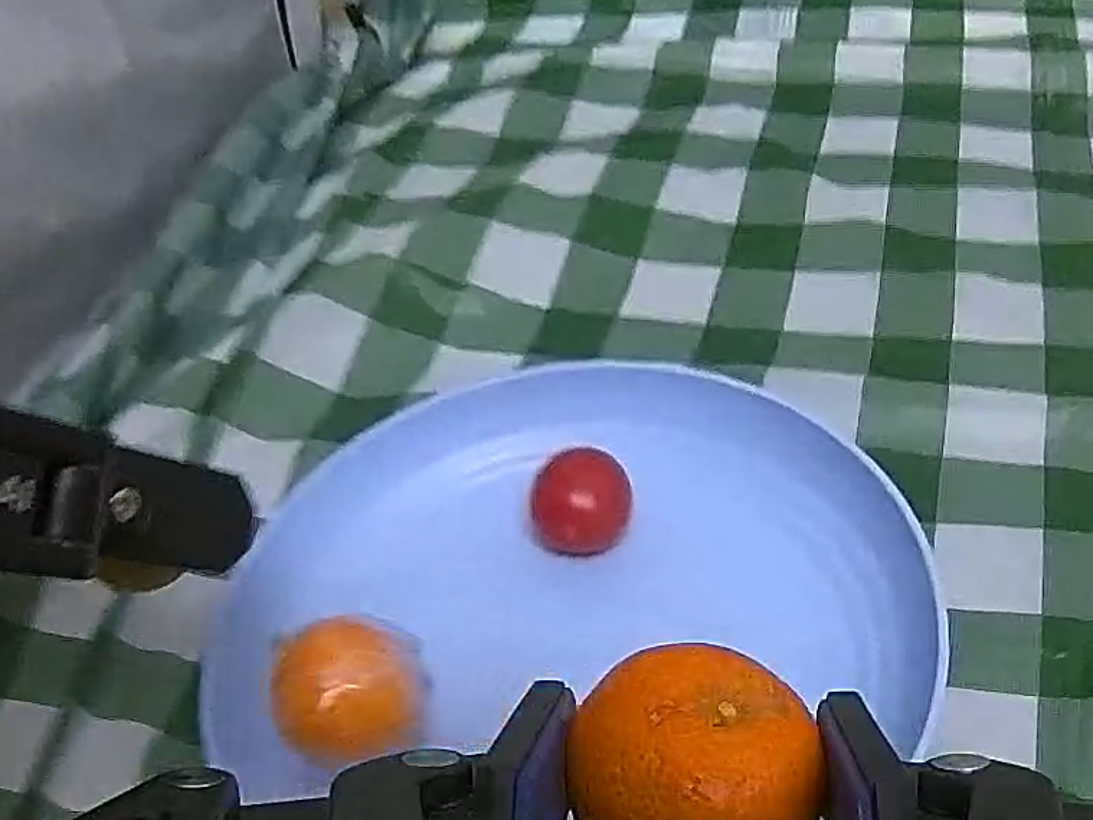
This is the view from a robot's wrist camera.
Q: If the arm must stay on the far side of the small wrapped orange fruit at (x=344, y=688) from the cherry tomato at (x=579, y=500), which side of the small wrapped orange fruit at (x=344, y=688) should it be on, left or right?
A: left
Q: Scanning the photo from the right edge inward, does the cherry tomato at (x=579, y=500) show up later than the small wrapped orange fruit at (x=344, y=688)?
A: no
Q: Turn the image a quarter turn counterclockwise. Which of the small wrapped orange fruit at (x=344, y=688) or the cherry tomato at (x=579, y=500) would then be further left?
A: the cherry tomato
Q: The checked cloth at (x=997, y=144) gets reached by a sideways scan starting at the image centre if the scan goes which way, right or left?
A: right
